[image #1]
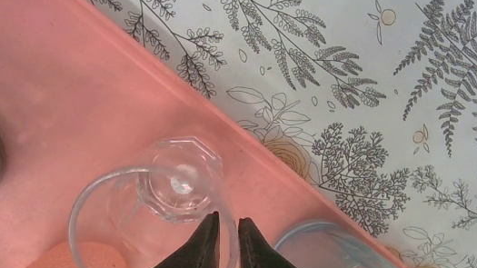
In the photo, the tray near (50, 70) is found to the left of the gripper.
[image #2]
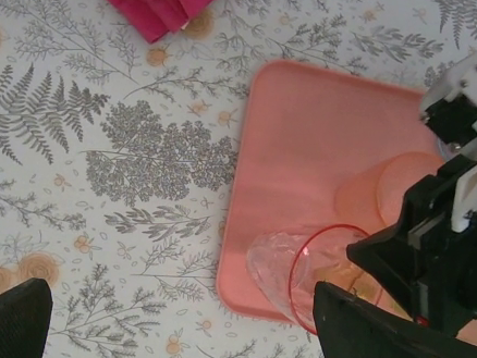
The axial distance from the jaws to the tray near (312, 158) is 27.5 cm.
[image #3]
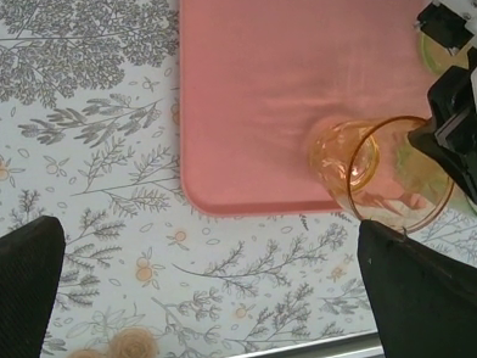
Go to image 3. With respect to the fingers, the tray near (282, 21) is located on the right.
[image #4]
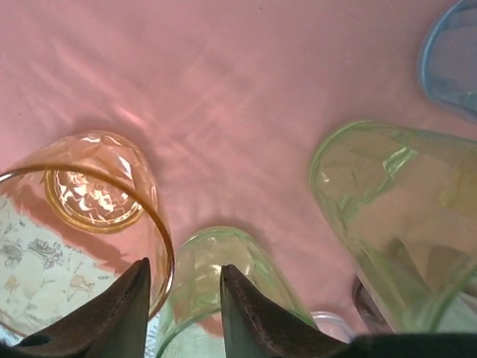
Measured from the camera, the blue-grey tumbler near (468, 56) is 17.4 cm away.
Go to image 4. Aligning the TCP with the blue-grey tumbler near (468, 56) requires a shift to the right.
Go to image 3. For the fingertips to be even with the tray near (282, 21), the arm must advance 26.9 cm.
